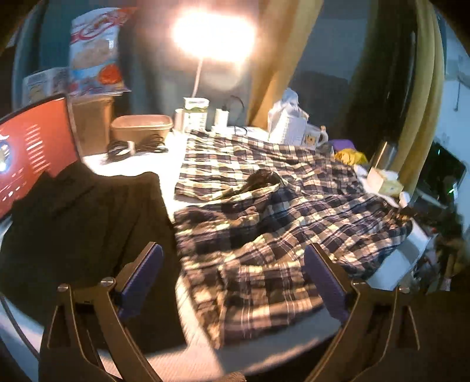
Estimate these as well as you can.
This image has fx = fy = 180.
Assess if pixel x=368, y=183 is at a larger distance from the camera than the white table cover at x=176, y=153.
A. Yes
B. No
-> A.
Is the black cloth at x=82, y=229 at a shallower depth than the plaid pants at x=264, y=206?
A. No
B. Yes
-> B.
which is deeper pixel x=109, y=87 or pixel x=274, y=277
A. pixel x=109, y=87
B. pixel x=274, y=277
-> A.
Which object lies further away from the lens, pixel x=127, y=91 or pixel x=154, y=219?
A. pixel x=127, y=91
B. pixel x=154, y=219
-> A.
